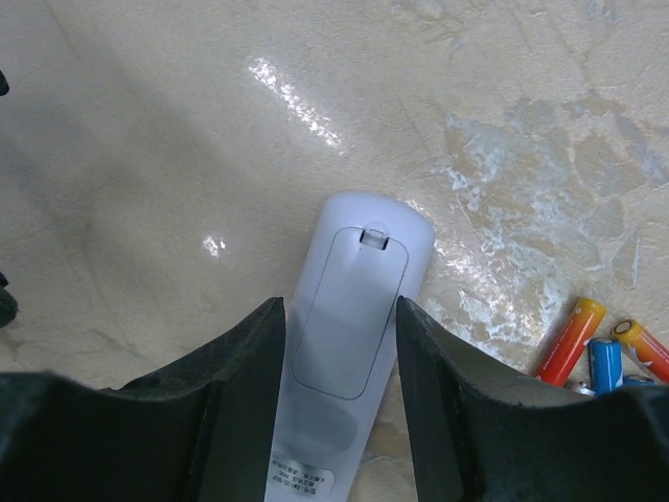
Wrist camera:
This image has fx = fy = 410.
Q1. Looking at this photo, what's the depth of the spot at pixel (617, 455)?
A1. 3.4 cm

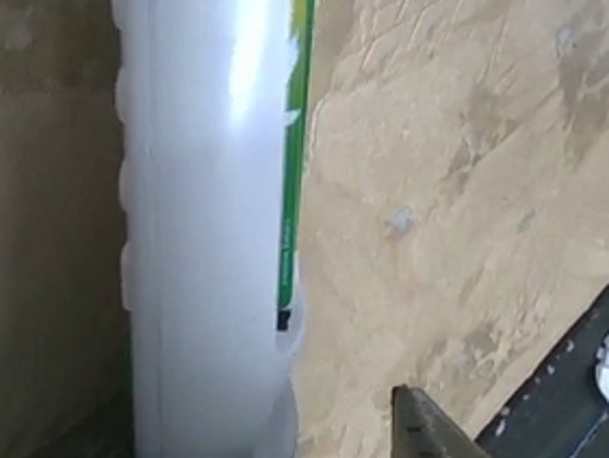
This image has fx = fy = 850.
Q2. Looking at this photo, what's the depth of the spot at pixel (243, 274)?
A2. 10.0 cm

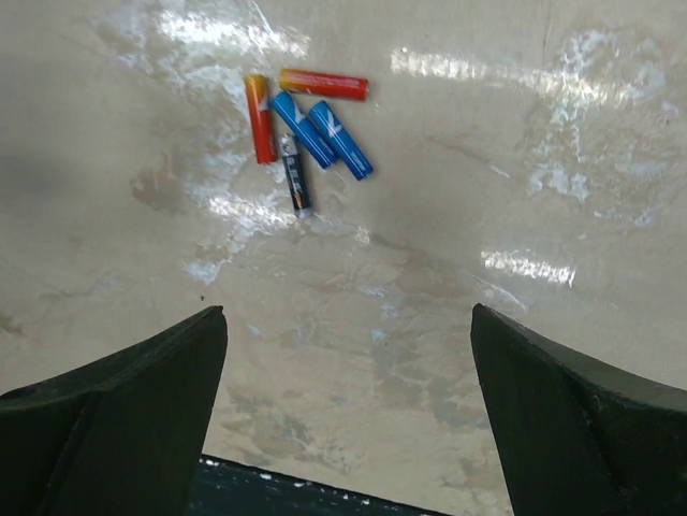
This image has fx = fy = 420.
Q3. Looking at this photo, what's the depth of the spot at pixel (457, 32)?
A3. 19.4 cm

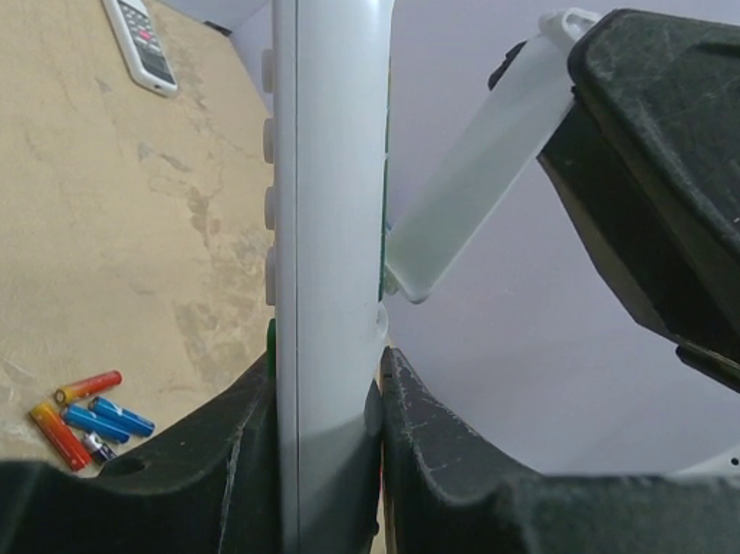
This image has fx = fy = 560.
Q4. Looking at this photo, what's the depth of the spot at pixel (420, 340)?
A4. 82.7 cm

